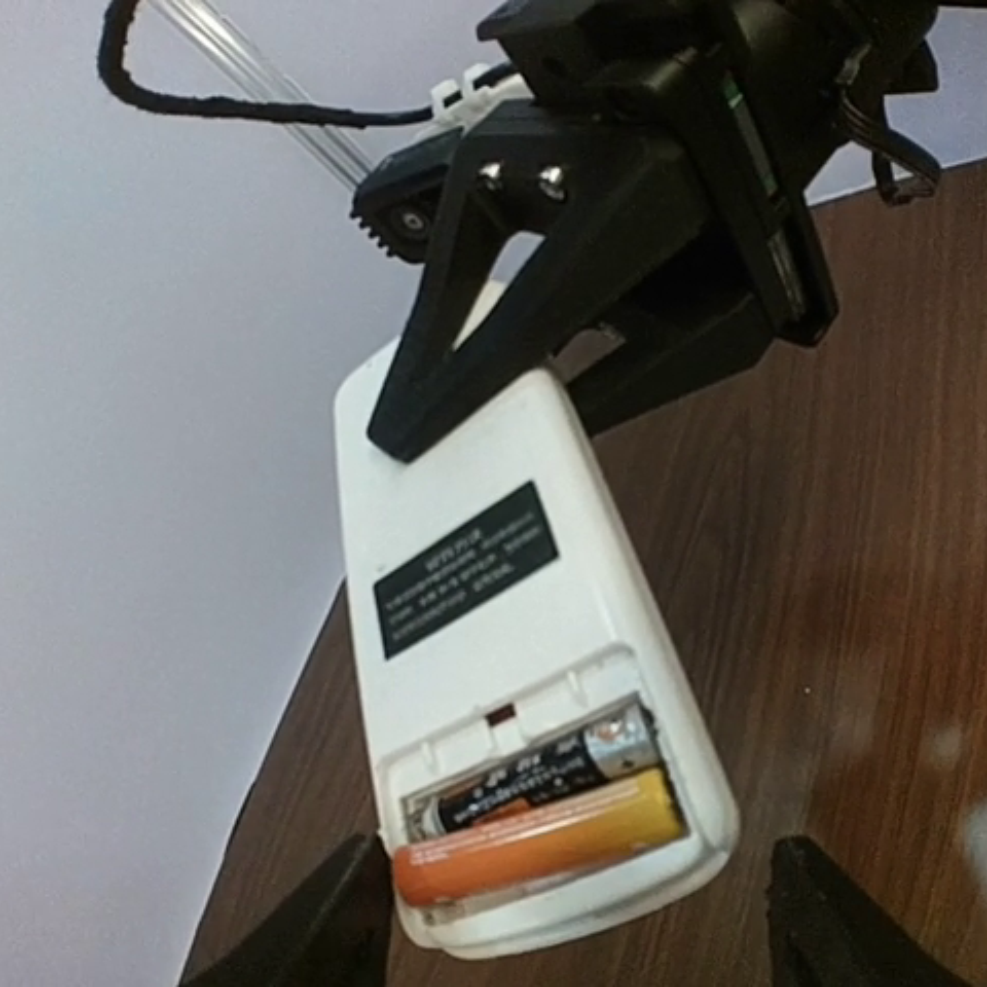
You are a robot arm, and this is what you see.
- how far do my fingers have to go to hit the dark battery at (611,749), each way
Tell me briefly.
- Travel 0.4 centimetres to the right, 2.2 centimetres up and 0.4 centimetres forward.
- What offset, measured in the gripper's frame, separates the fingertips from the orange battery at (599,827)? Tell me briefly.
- Roughly 0.2 centimetres to the right, 1.6 centimetres up and 0.5 centimetres back.
